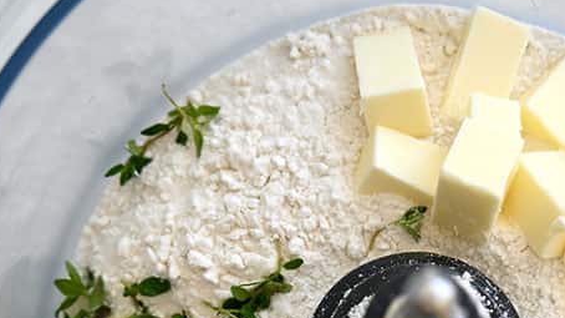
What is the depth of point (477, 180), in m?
0.410
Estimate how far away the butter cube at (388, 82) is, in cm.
42.6
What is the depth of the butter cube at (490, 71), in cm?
43.2
